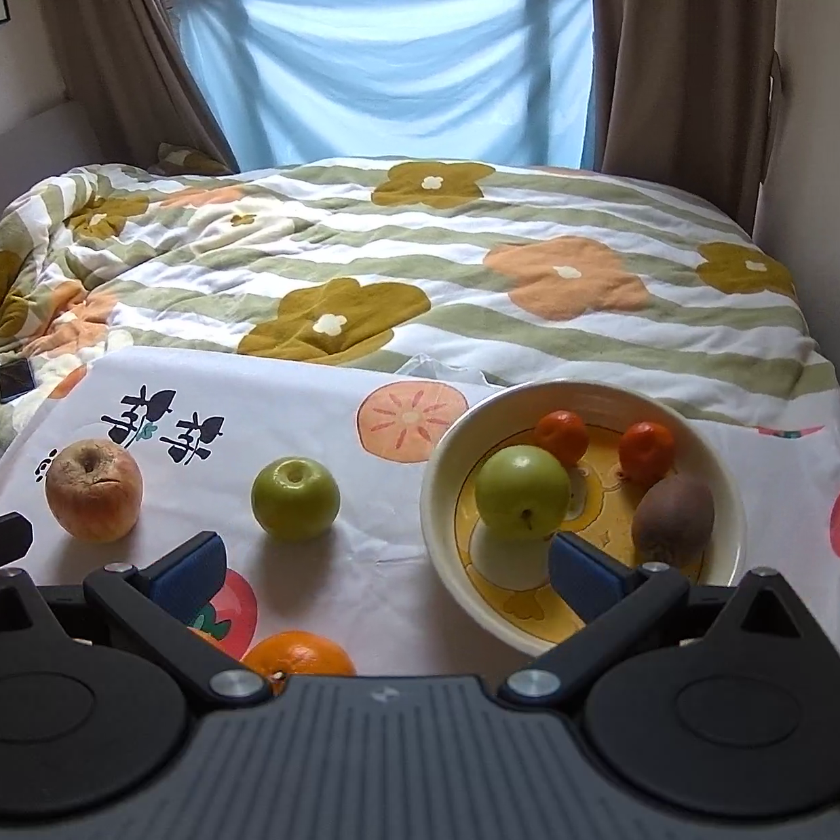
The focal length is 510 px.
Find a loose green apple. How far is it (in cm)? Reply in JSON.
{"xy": [296, 498], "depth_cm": 28.5}
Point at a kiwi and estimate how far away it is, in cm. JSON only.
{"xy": [674, 520], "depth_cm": 24.9}
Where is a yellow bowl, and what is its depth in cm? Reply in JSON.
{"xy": [445, 543], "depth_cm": 27.9}
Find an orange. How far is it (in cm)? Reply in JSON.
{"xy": [299, 657], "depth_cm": 21.5}
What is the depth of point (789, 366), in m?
0.58
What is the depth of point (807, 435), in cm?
30.6
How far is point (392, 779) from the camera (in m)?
0.04
